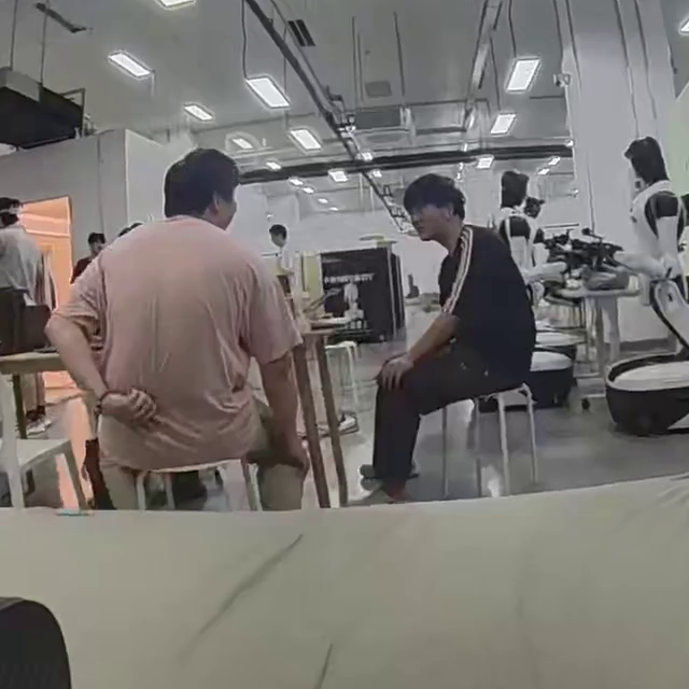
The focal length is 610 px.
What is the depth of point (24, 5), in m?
5.885
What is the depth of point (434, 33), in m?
7.758
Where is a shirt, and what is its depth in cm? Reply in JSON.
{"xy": [179, 299], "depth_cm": 146.0}
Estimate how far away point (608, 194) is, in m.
5.813
